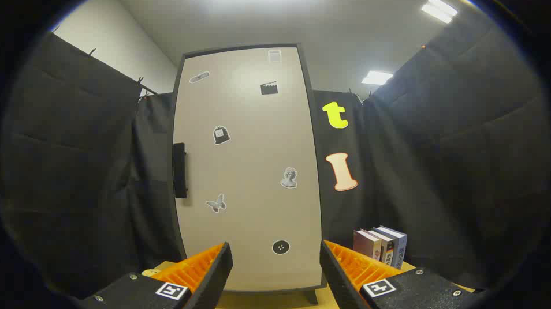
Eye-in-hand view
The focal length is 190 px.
Q1. Compare the point at (139, 57) with the tall beige cabinet at pixel (248, 169): which one is closer to the camera?
A1. tall beige cabinet at pixel (248, 169)

Q2. Compare the dark handle at pixel (179, 170) with the point at (329, 67): which one is closer to the camera?
A2. dark handle at pixel (179, 170)

Q3. Compare the point at (238, 103) with the point at (334, 96): which one is closer to the camera?
A3. point at (238, 103)

Q4. Compare the point at (193, 249) with the point at (357, 130): which one is closer to the camera?
A4. point at (193, 249)

Q5. What distance separates the point at (224, 154) from the camera? Give it in m.
A5. 0.440

